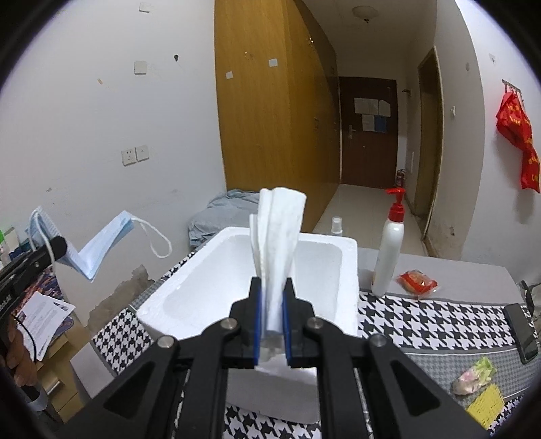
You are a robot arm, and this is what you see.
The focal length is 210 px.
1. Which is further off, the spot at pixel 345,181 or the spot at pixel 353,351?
The spot at pixel 345,181
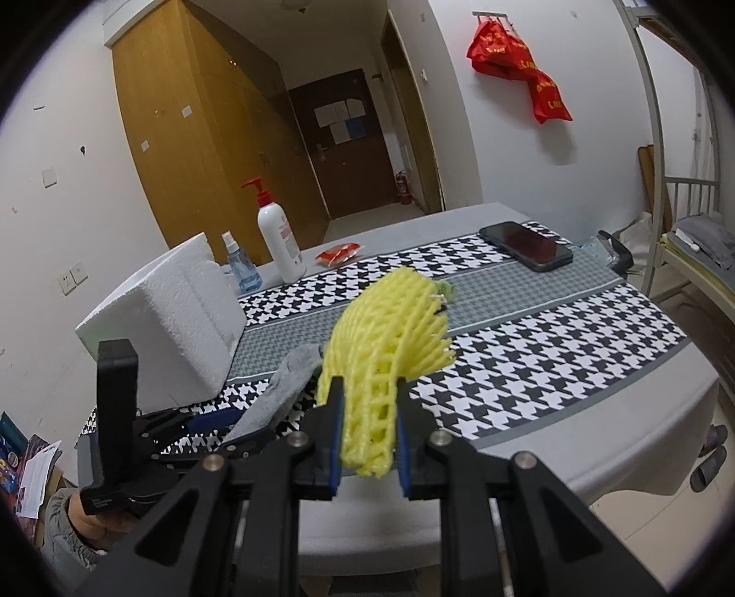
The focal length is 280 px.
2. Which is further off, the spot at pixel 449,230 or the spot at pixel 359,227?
The spot at pixel 359,227
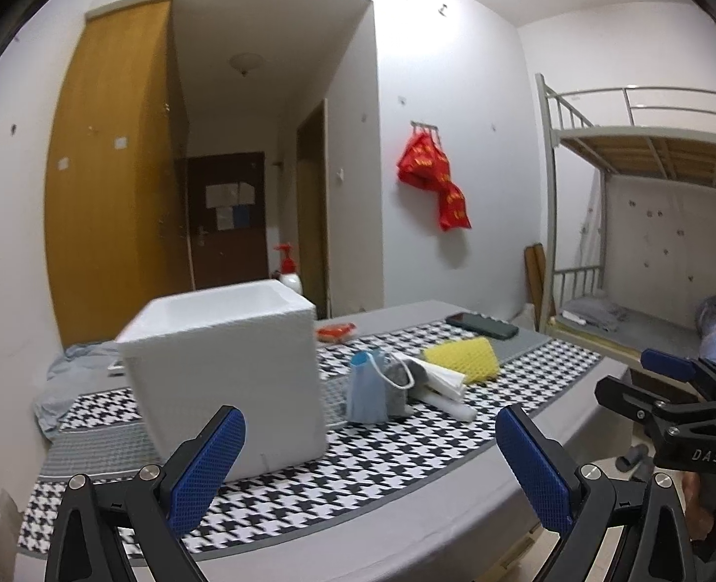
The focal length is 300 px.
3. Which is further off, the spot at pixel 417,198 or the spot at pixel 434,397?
The spot at pixel 417,198
